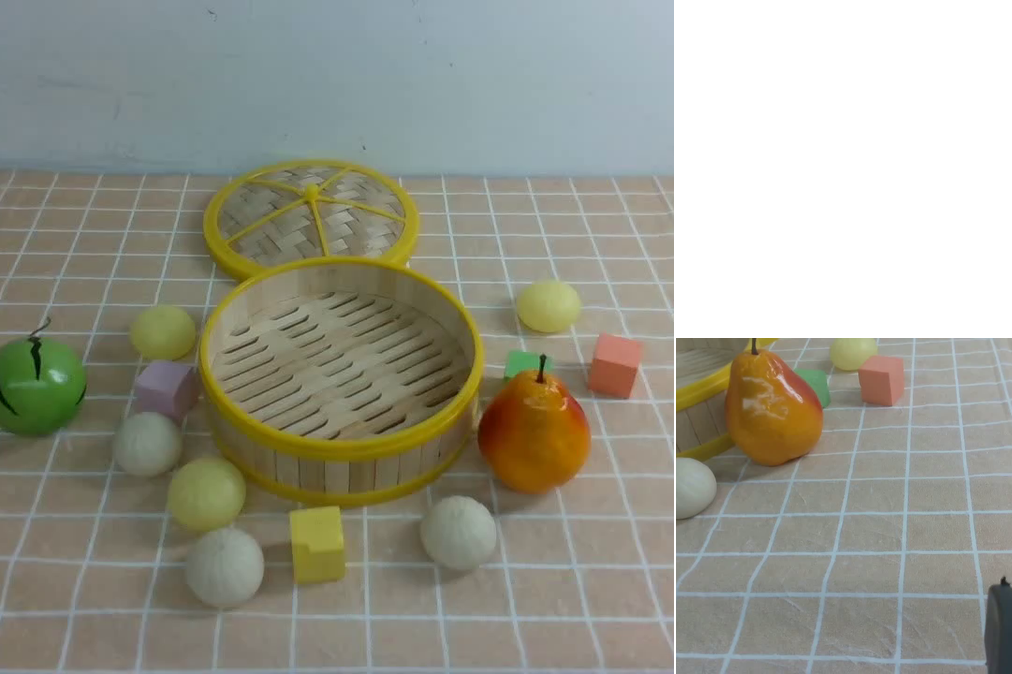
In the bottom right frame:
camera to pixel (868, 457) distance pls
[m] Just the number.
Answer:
0.382
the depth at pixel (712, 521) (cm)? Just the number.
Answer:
34.9
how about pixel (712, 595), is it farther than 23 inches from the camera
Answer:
no
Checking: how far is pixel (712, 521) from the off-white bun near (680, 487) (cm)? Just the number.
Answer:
3.5
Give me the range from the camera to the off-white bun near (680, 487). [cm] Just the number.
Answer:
33.9
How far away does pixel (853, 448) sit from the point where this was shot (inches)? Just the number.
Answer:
15.6
